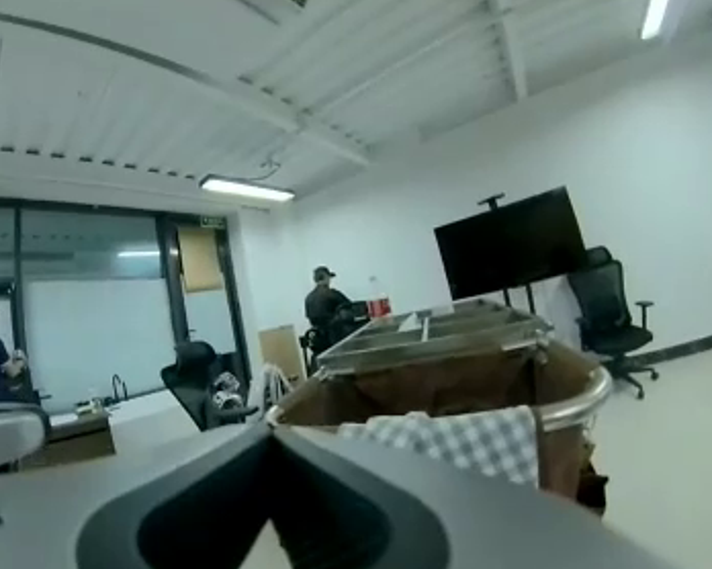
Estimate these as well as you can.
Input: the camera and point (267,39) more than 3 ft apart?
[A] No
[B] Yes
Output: [B]
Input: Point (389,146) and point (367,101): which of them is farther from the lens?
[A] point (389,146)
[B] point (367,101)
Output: [A]
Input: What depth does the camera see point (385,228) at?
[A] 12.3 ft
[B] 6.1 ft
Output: [A]
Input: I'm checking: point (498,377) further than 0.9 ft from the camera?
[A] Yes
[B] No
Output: [A]
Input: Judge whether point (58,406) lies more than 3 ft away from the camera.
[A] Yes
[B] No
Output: [A]
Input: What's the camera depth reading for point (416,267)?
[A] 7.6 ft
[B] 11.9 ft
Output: [B]
